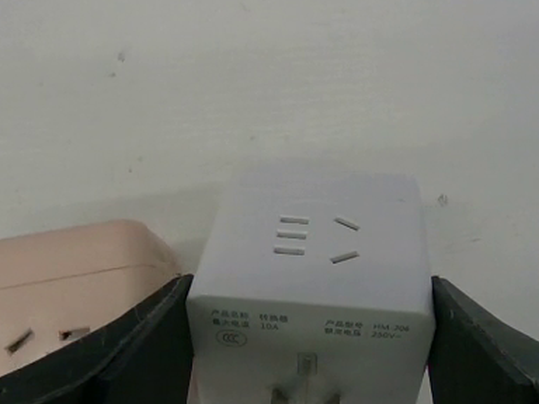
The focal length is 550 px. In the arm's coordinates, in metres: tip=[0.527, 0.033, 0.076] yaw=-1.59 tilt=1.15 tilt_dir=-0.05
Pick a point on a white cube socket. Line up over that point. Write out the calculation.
White cube socket: at (312, 321)
Spot straight below the gripper: (310, 292)
Error right in the image ≈ -0.001 m
Error up in the image ≈ -0.010 m
Image right, in the arm's axes = (cos(yaw), sin(yaw)) = (cos(-1.59), sin(-1.59)) = (-0.019, -1.000)
Image up, in the arm's axes = (-sin(yaw), cos(yaw)) = (1.000, -0.019)
Move = error right · image right + error up · image up = -0.001 · (-0.019, -1.000) + (-0.010) · (1.000, -0.019) = (-0.010, 0.001) m
Target = tip + move = (0.527, 0.033) + (-0.010, 0.001) = (0.517, 0.034) m
Distance to move = √((-0.010)² + 0.001²) = 0.010 m
Already lined up (within 0.02 m)? 0.010 < 0.02, so yes
